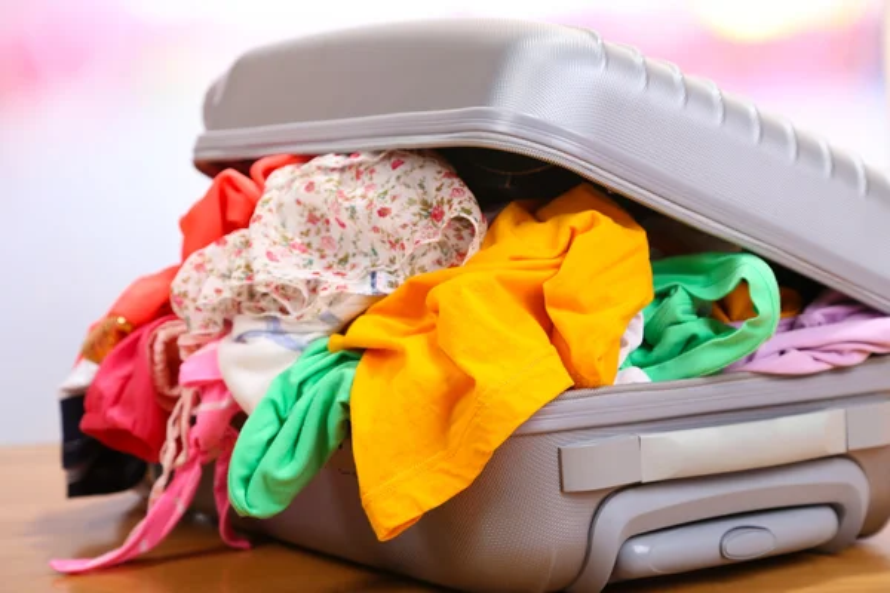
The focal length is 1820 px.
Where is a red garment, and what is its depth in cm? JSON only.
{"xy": [200, 234], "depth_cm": 156.9}
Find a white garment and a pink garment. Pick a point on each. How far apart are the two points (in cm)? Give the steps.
White garment: at (275, 347), depth ≈ 141.6 cm
Pink garment: at (187, 476), depth ≈ 151.0 cm
Difference across the image ≈ 13.6 cm
Depth difference = 151.0 − 141.6 = 9.4 cm
Straight-line distance = √(difference across the image² + depth difference²) = √(13.6² + 9.4²) = 16.5 cm
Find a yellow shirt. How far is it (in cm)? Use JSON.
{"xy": [490, 349], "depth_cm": 128.1}
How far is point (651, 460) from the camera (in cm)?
135.0
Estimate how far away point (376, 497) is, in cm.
129.1
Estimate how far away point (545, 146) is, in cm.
132.6
